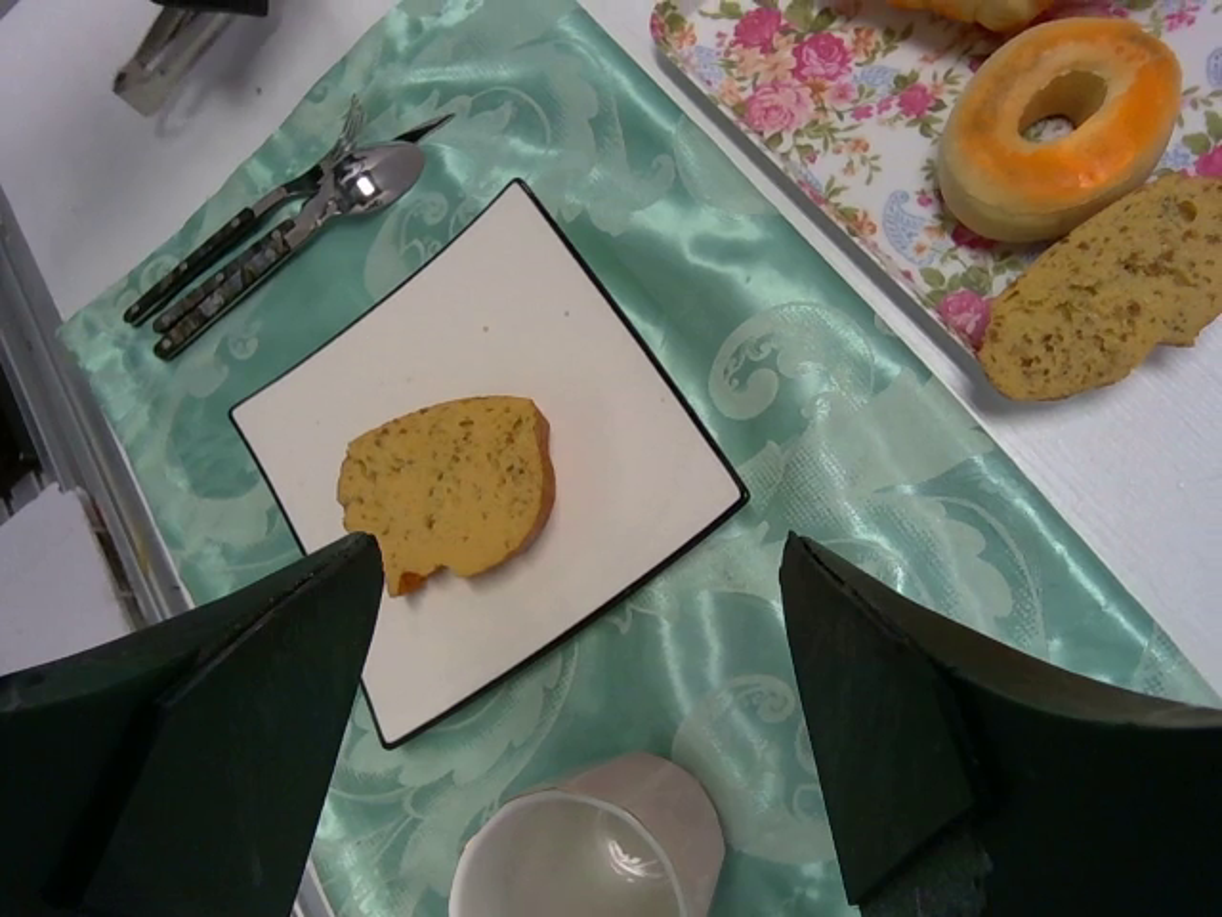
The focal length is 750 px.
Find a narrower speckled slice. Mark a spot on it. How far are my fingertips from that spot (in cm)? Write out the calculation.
Where the fingertips would meet: pixel (579, 553), depth ≈ 14.9 cm
Narrower speckled slice: pixel (1108, 287), depth ≈ 29.5 cm
Ahead = object depth - fingertip depth = 29.5 - 14.9 = 14.6 cm
Right of the fingertips ≈ 20.4 cm
Down from the fingertips ≈ -8.9 cm
Straight-line distance = sqrt(ahead^2 + right^2 + down^2) = sqrt(14.6^2 + 20.4^2 + (-8.9)^2) = 26.6 cm
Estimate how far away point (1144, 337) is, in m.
0.295
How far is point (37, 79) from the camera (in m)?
0.570
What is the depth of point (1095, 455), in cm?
31.7
